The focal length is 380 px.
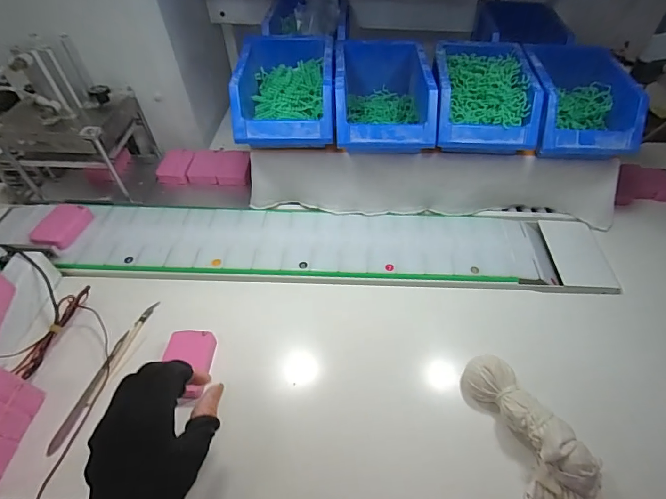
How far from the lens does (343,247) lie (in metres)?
0.523

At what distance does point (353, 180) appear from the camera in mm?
544

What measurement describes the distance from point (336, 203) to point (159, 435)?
37.7 cm

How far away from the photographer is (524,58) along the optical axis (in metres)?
0.521

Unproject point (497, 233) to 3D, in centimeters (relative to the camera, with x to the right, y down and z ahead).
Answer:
(24.3, -2.3, 53.8)

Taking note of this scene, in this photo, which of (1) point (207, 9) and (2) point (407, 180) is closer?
(2) point (407, 180)

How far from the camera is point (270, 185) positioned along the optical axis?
1.865 feet

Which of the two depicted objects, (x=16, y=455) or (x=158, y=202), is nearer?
(x=16, y=455)

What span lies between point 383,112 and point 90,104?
0.418 metres

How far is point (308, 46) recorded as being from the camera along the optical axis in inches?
22.35

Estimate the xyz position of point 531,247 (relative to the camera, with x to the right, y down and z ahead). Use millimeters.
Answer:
(288, -2, 523)

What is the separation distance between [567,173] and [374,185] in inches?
11.32

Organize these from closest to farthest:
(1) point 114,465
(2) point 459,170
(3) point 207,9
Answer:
(1) point 114,465 < (2) point 459,170 < (3) point 207,9

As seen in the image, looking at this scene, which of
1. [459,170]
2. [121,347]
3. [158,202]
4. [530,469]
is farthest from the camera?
[158,202]

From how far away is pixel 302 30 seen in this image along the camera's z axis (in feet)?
1.992

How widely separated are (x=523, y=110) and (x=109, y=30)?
601 mm

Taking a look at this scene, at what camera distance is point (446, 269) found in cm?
49.2

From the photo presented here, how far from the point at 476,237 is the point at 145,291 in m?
0.505

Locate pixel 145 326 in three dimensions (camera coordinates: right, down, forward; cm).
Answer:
(-22.1, 9.3, 46.4)

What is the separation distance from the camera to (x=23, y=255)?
481 mm

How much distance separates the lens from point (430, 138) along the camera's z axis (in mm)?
473

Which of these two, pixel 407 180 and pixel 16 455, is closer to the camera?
pixel 16 455

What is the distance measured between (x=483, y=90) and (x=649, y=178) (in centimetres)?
39.3
